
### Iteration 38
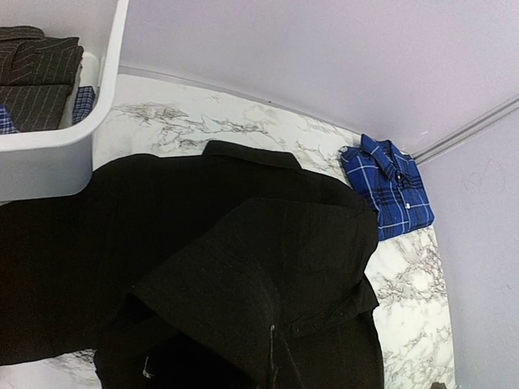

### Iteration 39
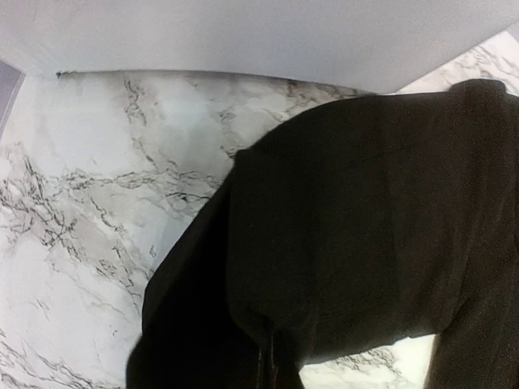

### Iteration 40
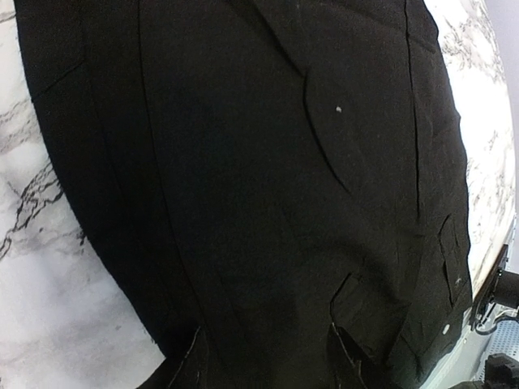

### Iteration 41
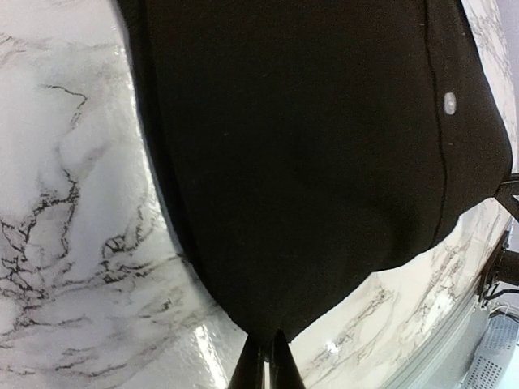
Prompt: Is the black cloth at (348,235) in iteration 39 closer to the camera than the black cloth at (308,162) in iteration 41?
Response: No

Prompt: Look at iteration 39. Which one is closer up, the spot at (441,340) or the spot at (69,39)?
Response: The spot at (69,39)

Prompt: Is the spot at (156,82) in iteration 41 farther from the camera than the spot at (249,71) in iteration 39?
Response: No

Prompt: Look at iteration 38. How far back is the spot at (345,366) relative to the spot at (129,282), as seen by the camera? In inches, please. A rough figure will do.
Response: 3in

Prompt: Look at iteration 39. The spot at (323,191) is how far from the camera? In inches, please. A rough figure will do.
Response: 7in

